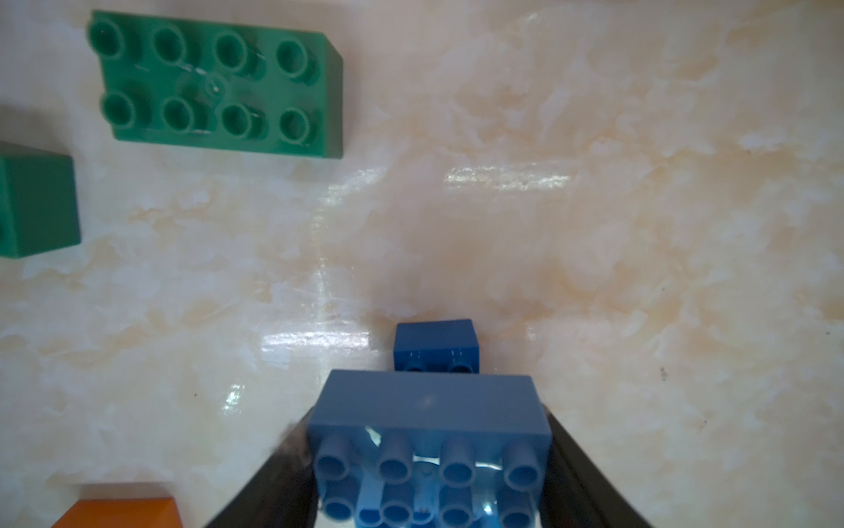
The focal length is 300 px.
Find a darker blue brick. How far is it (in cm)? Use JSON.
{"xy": [435, 345], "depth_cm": 10.7}
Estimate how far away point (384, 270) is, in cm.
12.1
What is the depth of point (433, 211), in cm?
11.6
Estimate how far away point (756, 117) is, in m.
0.11
